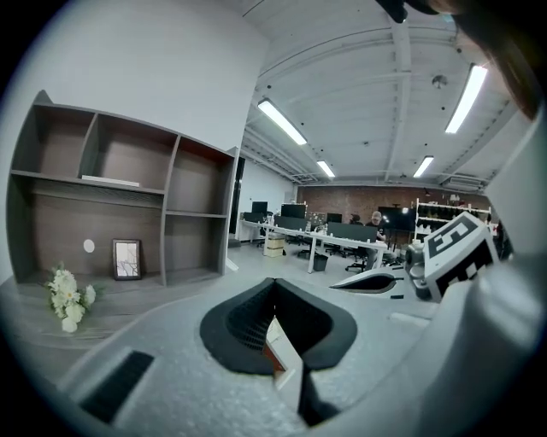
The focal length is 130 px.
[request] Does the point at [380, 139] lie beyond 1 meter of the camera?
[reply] Yes
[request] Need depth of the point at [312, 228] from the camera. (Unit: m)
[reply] 2.60
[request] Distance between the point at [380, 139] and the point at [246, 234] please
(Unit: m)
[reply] 4.53
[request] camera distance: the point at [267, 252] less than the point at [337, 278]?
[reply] No
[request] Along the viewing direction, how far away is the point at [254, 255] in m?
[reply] 3.10
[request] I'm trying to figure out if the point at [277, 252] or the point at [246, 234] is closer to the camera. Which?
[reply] point at [277, 252]
